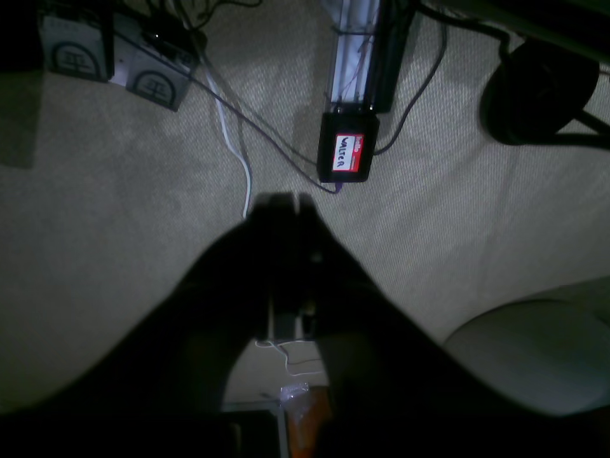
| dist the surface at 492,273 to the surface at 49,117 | 21.5 inches. |
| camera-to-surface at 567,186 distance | 16.3 inches. |
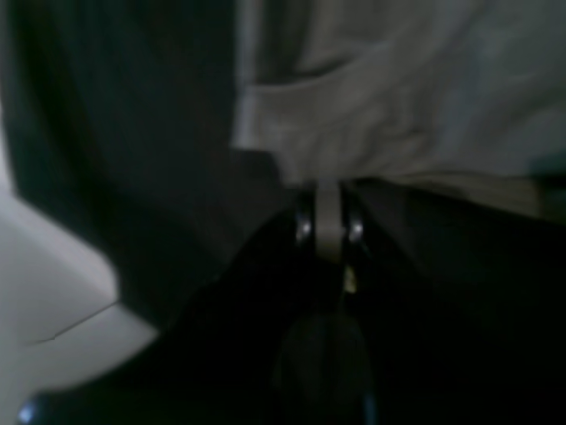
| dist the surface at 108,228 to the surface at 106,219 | 0.4 inches. |
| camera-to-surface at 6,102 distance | 15.7 inches. |
